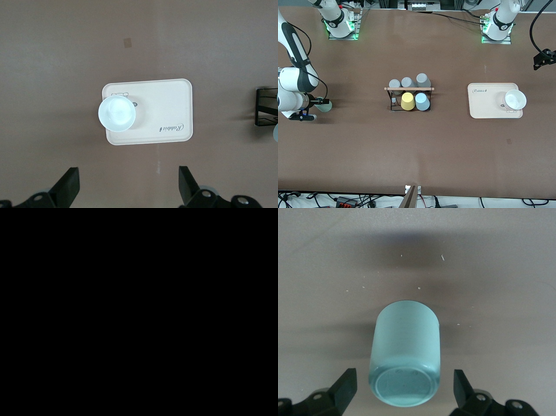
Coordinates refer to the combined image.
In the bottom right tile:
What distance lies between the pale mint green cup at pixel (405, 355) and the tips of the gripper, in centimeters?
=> 5.1 centimeters
